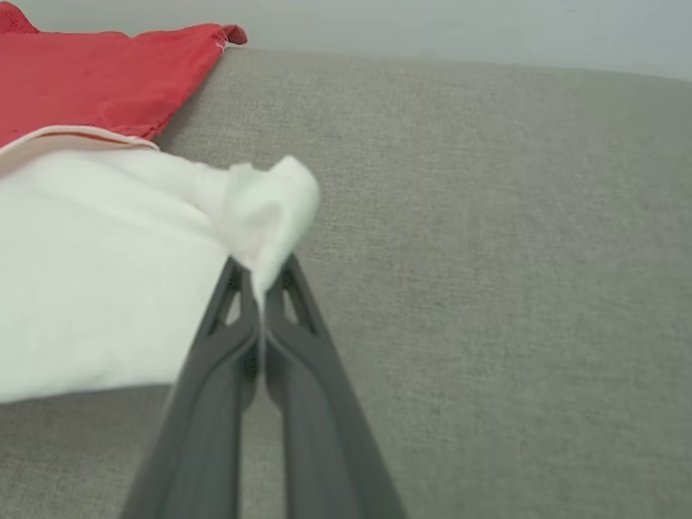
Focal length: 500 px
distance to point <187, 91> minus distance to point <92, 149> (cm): 10
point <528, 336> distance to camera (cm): 23
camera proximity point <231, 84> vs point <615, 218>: point <615, 218>
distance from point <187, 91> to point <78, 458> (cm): 23
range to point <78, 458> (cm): 18
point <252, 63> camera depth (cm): 35
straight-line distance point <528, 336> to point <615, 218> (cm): 9
